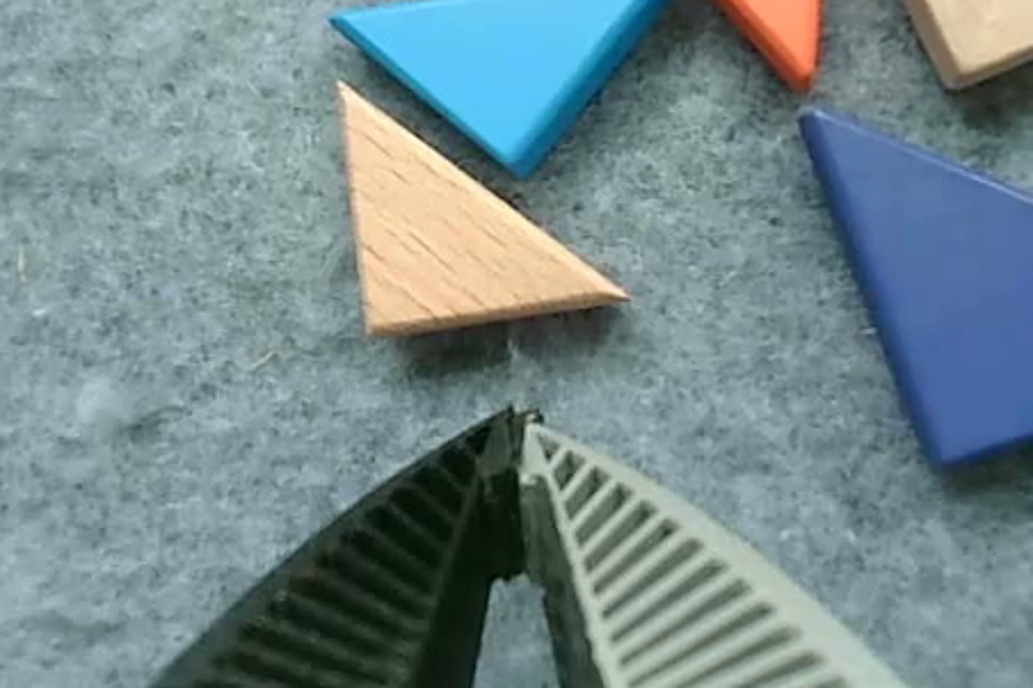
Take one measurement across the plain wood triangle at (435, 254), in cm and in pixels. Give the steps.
Actual span ≈ 2.3 cm
Edges: (378, 333), (485, 188)
Span in pixels = √((485 - 378)² + (333 - 188)²) = 180 px
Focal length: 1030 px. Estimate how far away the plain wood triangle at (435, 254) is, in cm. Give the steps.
Distance = focal length × actual span / span in pixels = 1030 × 2.3 / 180 = 13.2 cm
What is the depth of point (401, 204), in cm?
13.4
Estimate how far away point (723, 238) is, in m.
0.137
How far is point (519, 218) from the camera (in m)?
0.132
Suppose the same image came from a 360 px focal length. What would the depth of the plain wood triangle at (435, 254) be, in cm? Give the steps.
Distance = focal length × actual span / span in pixels = 360 × 2.3 / 180 = 4.6 cm
